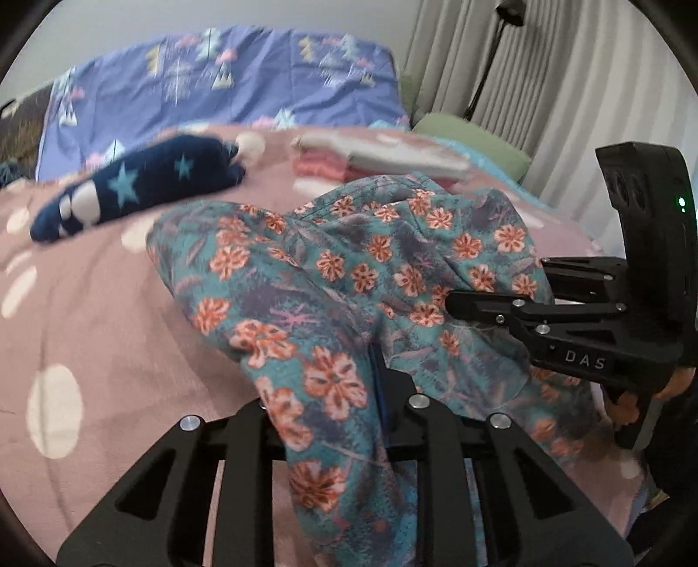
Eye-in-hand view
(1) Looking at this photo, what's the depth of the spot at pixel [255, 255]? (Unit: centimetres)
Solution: 9.2
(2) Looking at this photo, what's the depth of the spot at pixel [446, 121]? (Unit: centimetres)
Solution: 101.5
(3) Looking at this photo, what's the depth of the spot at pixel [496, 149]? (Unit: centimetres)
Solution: 82.3
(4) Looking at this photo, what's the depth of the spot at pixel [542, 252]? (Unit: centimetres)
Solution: 26.4
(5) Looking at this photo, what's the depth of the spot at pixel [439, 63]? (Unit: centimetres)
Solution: 104.0
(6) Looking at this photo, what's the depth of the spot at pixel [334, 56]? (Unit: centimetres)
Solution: 81.4
